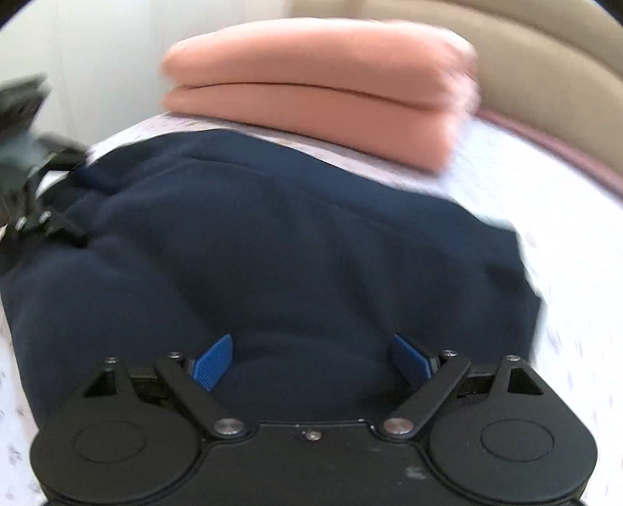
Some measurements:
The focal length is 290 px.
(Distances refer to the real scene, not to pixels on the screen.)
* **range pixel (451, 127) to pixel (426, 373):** 33.3cm
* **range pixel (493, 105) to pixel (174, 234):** 81.4cm
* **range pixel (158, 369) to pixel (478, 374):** 10.4cm
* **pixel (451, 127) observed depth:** 30.5cm
